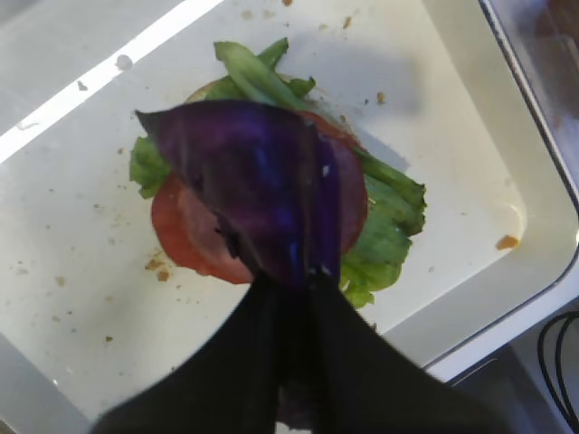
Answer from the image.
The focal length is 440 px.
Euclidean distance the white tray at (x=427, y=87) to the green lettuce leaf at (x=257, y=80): 80 mm
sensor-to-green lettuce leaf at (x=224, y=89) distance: 167 mm
